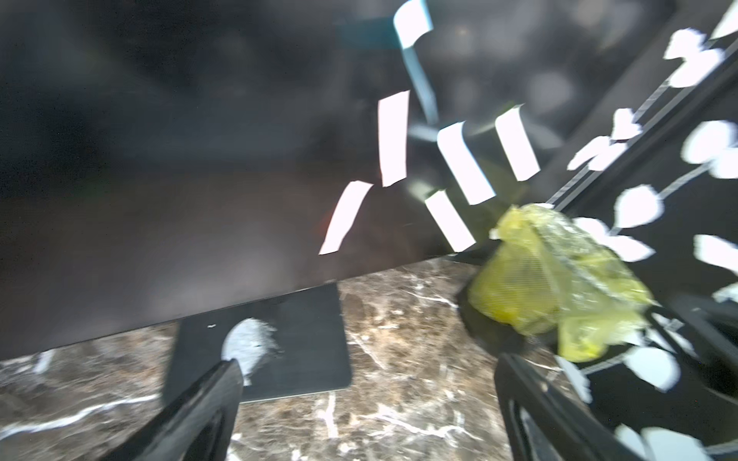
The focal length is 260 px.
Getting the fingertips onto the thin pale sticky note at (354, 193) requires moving one centimetre left, one centimetre up and sixteen centimetres forward.
